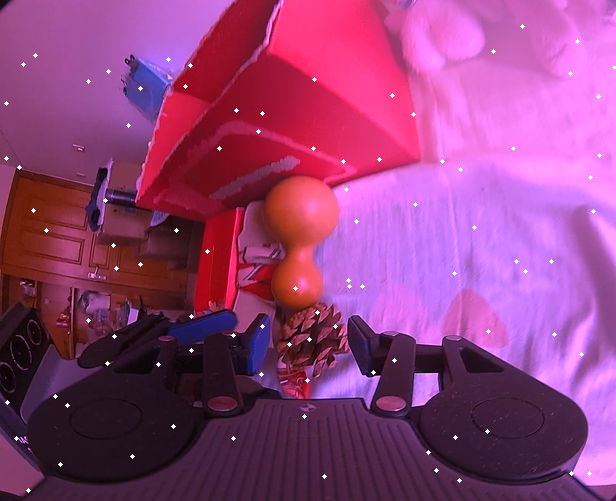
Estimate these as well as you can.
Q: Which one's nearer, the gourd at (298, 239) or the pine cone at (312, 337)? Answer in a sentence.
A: The nearer one is the pine cone.
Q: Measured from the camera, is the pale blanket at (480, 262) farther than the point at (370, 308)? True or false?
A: false
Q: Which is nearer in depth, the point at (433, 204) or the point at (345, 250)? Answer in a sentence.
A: The point at (433, 204) sits closer.
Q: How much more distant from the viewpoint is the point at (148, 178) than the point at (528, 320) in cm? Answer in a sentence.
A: The point at (148, 178) is 20.0 centimeters farther back.
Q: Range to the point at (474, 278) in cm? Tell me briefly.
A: 14.3 centimeters, roughly.
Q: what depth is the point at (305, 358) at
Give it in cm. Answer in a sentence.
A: I'd estimate 17.3 centimeters.
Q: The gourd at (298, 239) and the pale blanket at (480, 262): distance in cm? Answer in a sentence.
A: They're about 12.4 centimeters apart.
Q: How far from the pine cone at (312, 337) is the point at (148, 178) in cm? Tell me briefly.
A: About 28.8 centimeters.
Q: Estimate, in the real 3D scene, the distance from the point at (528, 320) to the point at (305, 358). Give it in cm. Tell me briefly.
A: Approximately 13.5 centimeters.
